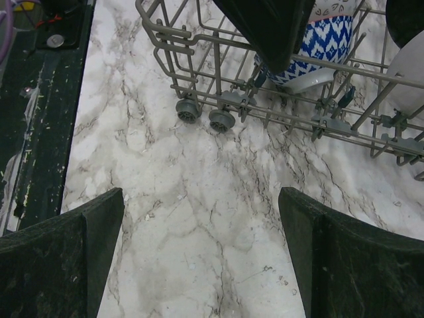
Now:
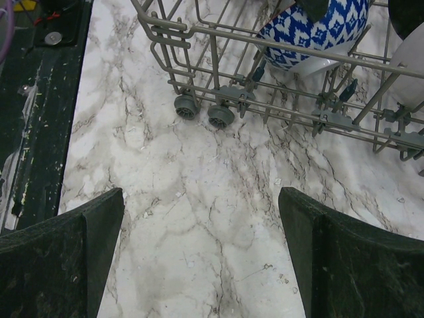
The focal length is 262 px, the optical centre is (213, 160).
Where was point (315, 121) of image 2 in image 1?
[314, 126]
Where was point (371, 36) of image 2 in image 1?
[369, 43]
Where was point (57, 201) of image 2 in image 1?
[59, 203]
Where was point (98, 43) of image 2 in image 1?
[100, 46]
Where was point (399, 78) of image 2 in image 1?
[396, 87]
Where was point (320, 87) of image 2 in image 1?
[319, 92]
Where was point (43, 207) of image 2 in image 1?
[45, 209]
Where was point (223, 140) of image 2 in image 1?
[224, 143]
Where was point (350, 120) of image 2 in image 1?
[349, 126]
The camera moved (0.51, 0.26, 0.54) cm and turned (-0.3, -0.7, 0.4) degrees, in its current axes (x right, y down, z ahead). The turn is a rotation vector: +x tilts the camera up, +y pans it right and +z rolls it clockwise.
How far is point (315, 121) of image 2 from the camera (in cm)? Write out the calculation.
Match in image 1: (314, 126)
Lens distortion: small
Without the rotation = (314, 126) rotated by (0.3, 0.7, -0.4) degrees = (318, 124)
Parallax in x = 318 - 315 = 3 px, too small to triangulate
Depth ≈ 27.6 cm
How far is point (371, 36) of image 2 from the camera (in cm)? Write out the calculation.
Match in image 1: (369, 43)
Lens distortion: small
Without the rotation = (369, 43) rotated by (0.3, 0.7, -0.4) degrees = (373, 39)
Parallax in y = 39 - 36 = 3 px, too small to triangulate
Depth ≈ 40.6 cm
